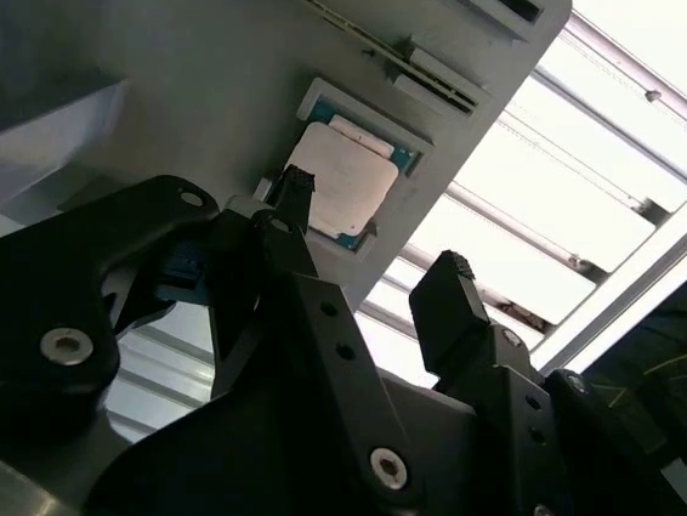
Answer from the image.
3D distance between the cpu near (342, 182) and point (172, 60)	0.085 meters
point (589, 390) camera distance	0.114 meters
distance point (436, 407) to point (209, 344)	0.210 meters
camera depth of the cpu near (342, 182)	0.203 meters
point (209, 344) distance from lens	0.276 meters
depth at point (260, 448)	0.069 meters
